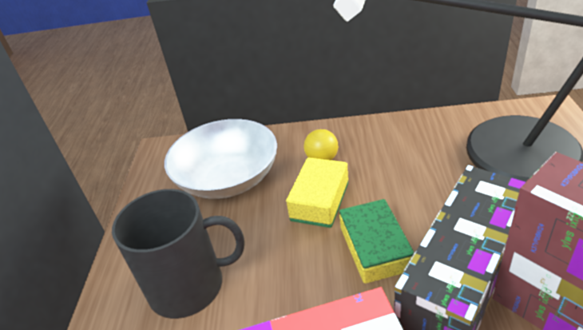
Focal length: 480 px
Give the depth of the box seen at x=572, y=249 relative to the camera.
15 inches.
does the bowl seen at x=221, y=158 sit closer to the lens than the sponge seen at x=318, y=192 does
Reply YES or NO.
NO.
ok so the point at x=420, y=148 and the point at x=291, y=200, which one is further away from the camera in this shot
The point at x=420, y=148.
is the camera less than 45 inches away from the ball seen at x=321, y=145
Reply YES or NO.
YES.
